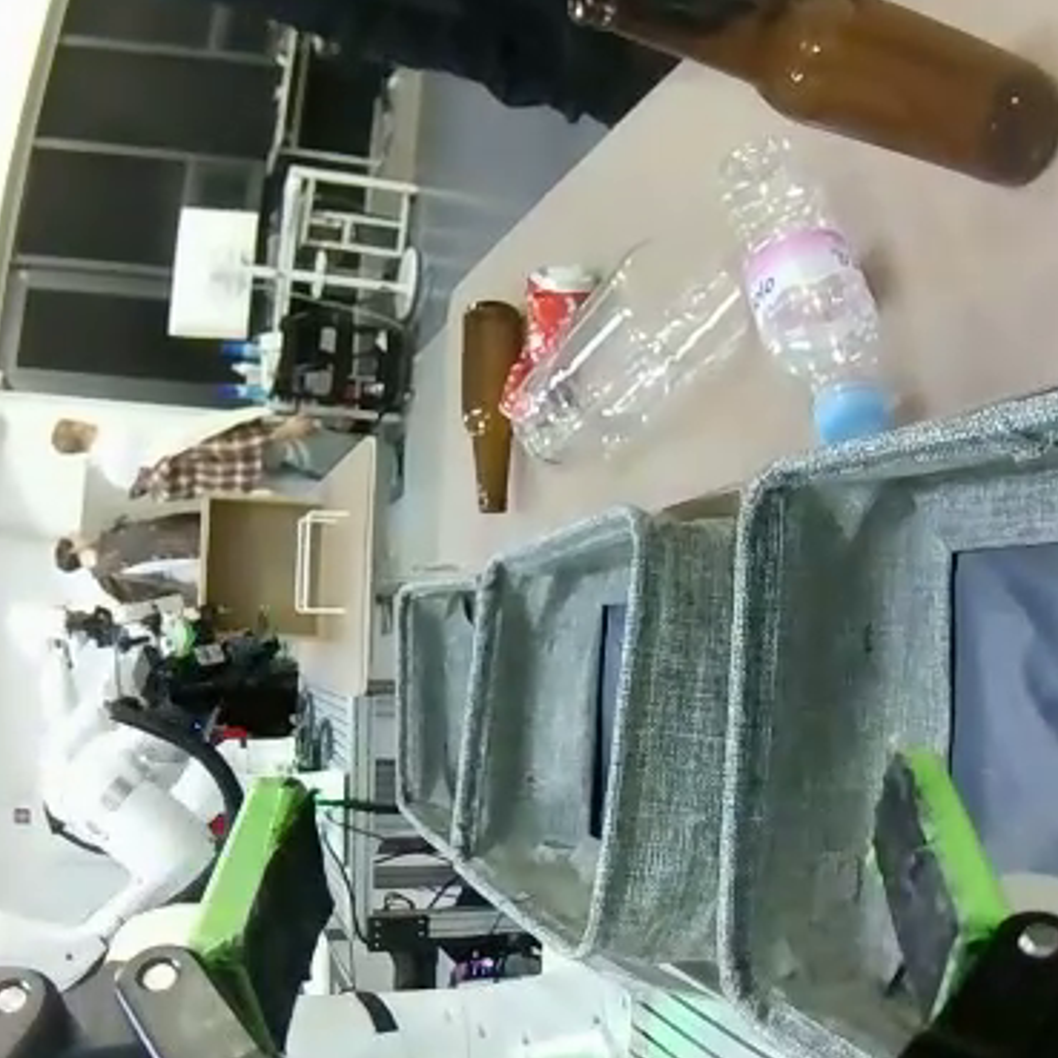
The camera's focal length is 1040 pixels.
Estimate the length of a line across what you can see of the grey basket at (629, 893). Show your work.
Real size ≈ 21.8 cm
Opposite edges: (586, 953), (606, 515)
Size in the image = √((606 - 586)² + (953 - 515)²) = 438 px
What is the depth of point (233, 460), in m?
4.869
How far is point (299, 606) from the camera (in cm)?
271.2
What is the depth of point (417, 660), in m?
1.009
